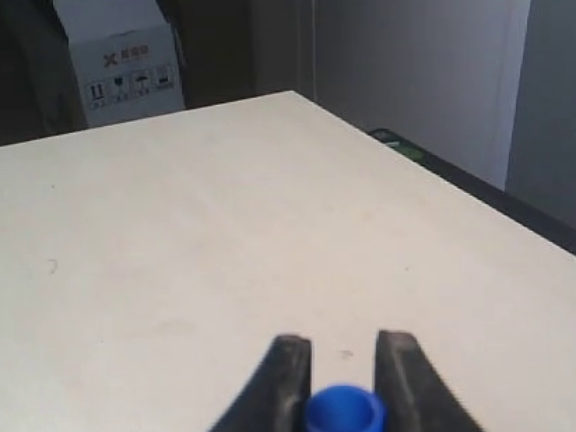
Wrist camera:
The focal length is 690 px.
the depth at the spot at pixel (132, 183)?
About 56.5 cm.
Compute the depth of the spot at pixel (516, 182) in camera coordinates.
98.1 cm from the camera.
Check: the spot at pixel (509, 267) nearer than 80 cm to camera? Return a boolean.
true
Which is the more faraway one, the spot at pixel (554, 168) or the spot at pixel (322, 24)?
The spot at pixel (322, 24) is the more distant one.
Between the spot at pixel (441, 150) and the spot at pixel (235, 6), which is at greater depth?
The spot at pixel (235, 6), I'd say.
